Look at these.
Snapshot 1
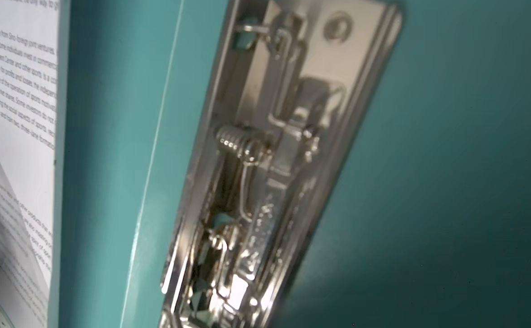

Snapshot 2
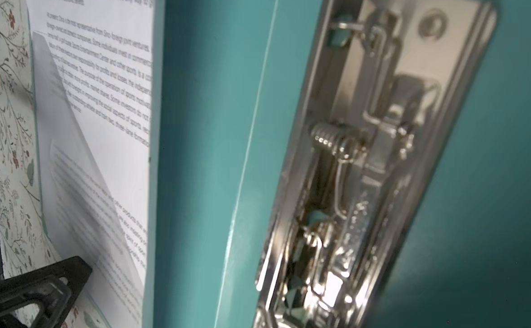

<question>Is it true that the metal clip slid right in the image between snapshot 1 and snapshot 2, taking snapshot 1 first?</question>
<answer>yes</answer>
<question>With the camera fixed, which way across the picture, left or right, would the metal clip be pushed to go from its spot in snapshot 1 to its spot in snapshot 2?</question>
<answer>right</answer>
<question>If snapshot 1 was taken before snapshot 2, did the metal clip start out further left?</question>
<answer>yes</answer>
